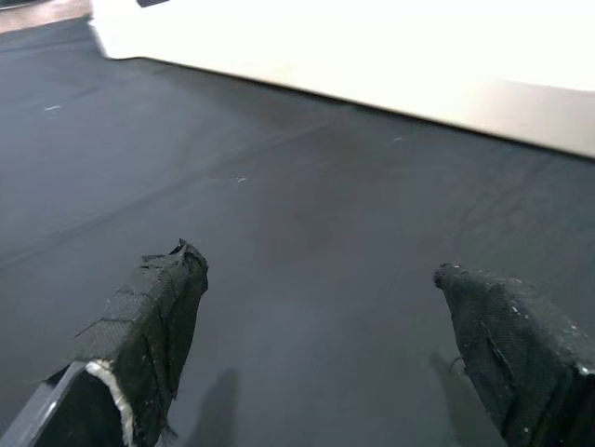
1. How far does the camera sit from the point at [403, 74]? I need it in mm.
245
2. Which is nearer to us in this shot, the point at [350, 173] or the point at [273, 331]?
point at [273, 331]
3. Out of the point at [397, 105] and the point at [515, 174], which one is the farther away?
point at [397, 105]
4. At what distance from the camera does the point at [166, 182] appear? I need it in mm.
227
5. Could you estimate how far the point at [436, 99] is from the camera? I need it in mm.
239
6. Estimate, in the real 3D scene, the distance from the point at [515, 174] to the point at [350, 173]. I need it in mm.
88
